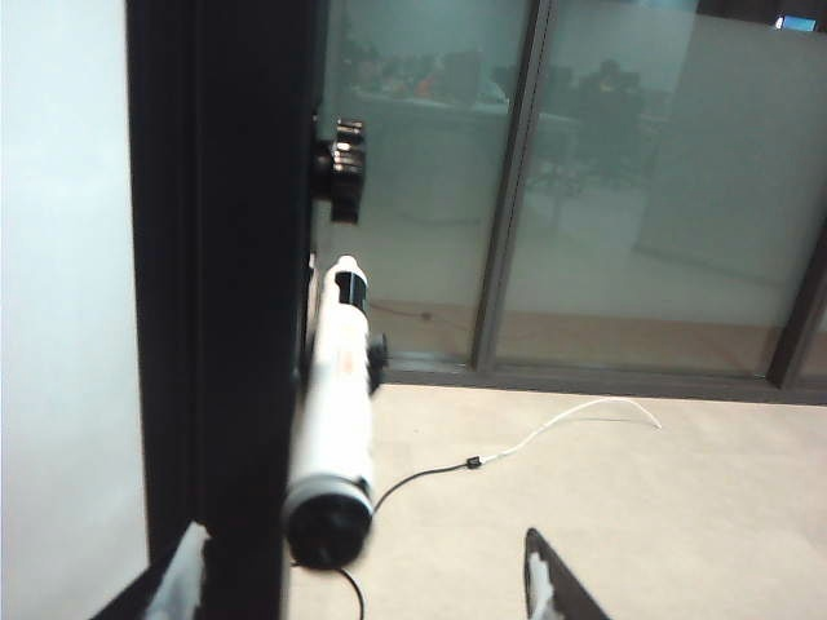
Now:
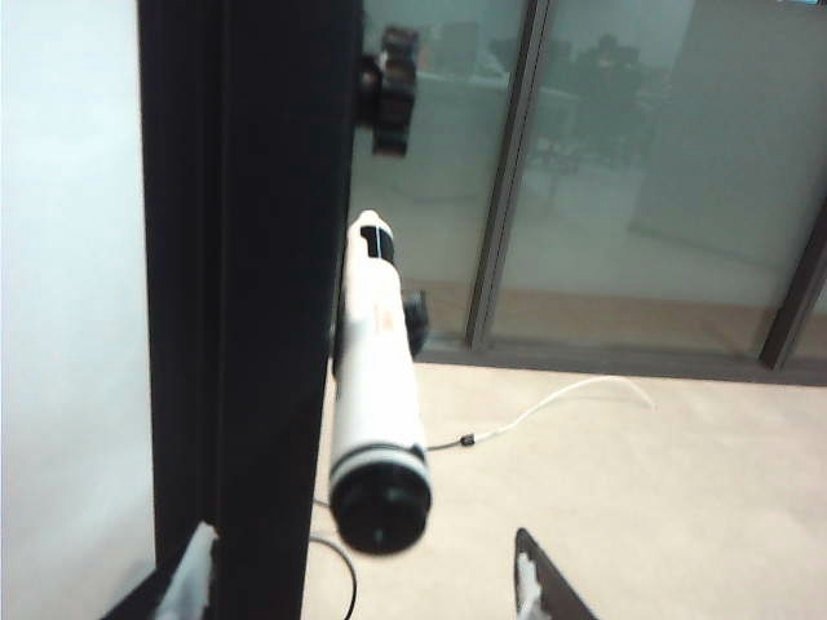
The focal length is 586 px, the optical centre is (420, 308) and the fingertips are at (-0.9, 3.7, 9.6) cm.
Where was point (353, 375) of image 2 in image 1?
[311, 413]
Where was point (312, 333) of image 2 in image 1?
[278, 376]
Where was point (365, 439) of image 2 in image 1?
[316, 471]
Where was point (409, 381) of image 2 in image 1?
[363, 418]
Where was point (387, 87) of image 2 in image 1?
[337, 170]
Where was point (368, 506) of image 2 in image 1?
[318, 530]
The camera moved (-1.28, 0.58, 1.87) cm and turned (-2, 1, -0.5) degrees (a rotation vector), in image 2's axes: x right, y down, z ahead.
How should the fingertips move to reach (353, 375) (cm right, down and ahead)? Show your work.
Match in image 1: (311, 413)
Lens distortion: small
With the camera's turn undone = (311, 413) rotated by (2, -1, 0.5) degrees = (300, 391)
Parallax in x = 300 - 353 = -53 px
Pixels from centre = 300 - 420 = -120 px
Depth = (focal length · move right - pixels from centre · move ahead) / parallax = (586 · (-1.28) - (-120) · 1.87) / (-53) = (-750.08 - (-224.4)) / (-53) = -525.68 / (-53) = 9.9 cm
Right of the camera = (x - centre x) · depth / focal length = (353 - 420) · 9.9 / 586 = -1.1 cm
Down from the camera = (y - centre y) · depth / focal length = (375 - 308) · 9.9 / 586 = 1.1 cm
From the fingertips = (right, down, depth) - fingertips = (-1.1, 1.1, 9.9) - (-0.9, 3.7, 9.6) = (-0.2, -2.6, 0.3) cm
Between the fingers? no
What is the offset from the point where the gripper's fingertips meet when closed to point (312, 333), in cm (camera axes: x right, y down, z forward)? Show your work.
Match in image 1: (278, 376)
Lens distortion: small
With the camera's turn undone = (278, 376) rotated by (2, -1, 0.5) degrees = (267, 354)
Parallax in x = 267 - 312 = -45 px
Pixels from centre = 267 - 420 = -153 px
Depth = (focal length · move right - pixels from centre · move ahead) / parallax = (586 · (-1.28) - (-153) · 1.87) / (-45) = (-750.08 - (-286.11)) / (-45) = -463.97 / (-45) = 10.3 cm
Right of the camera = (x - centre x) · depth / focal length = (312 - 420) · 10.3 / 586 = -1.9 cm
Down from the camera = (y - centre y) · depth / focal length = (333 - 308) · 10.3 / 586 = 0.4 cm
From the fingertips = (right, down, depth) - fingertips = (-1.9, 0.4, 10.3) - (-0.9, 3.7, 9.6) = (-1.0, -3.3, 0.7) cm
Between the fingers? no
